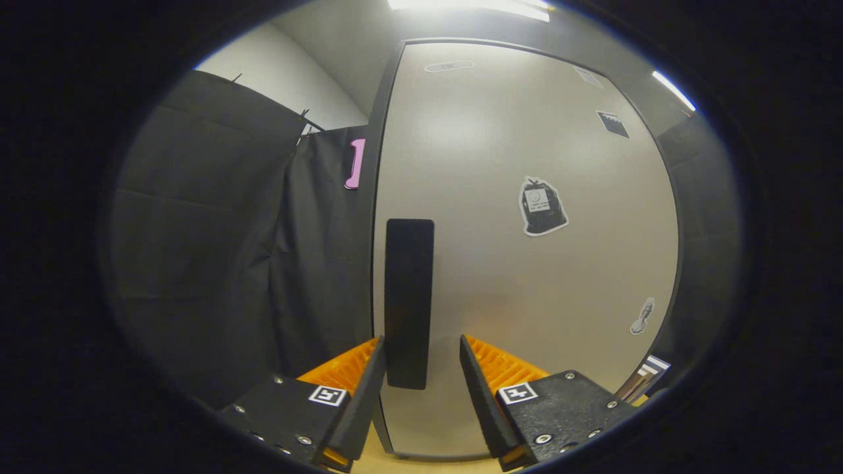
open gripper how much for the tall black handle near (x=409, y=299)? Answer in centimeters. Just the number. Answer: 3.0
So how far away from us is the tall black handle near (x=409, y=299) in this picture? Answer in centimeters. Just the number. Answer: 13.0
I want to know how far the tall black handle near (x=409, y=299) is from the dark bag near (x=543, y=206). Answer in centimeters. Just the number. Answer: 12.8
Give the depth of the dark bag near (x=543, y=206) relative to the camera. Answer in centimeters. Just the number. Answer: 15.1
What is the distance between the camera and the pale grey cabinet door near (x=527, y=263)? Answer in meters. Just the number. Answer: 0.150
